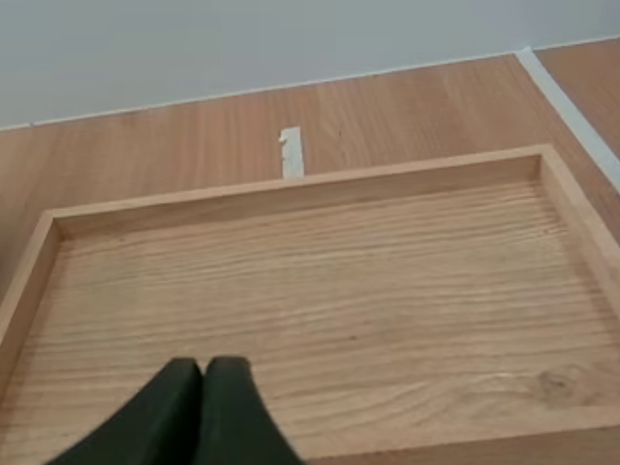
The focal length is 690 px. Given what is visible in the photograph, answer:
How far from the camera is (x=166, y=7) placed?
0.434 meters

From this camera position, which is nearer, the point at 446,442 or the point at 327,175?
the point at 446,442

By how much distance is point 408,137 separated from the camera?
0.406 meters

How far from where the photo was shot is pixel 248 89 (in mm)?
477

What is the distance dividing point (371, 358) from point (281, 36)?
0.860 ft

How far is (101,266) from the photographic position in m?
0.332

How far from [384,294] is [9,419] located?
158mm

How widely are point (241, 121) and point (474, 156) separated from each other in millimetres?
170

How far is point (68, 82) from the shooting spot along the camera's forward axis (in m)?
0.463

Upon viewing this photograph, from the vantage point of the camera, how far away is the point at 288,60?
0.465m

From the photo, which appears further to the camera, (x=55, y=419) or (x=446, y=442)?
(x=55, y=419)

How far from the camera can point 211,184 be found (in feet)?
1.293

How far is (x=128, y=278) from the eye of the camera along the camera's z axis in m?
0.322

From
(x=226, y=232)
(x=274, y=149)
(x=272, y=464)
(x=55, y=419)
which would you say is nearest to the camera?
(x=272, y=464)

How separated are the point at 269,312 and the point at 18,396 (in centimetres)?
10.7

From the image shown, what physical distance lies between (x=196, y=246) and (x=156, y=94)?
0.184 m

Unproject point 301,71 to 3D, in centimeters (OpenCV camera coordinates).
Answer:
(-0.7, -11.2, 47.1)

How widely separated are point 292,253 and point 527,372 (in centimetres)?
11.7

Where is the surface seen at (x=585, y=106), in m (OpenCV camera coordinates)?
(0.163, -0.075, 0.407)

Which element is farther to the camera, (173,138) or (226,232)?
(173,138)

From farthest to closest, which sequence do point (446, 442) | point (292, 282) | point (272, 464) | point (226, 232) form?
point (226, 232), point (292, 282), point (446, 442), point (272, 464)

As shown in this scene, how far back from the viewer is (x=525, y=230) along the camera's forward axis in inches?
12.35

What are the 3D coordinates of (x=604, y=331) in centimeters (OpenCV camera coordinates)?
(11.2, 3.7, 26.5)
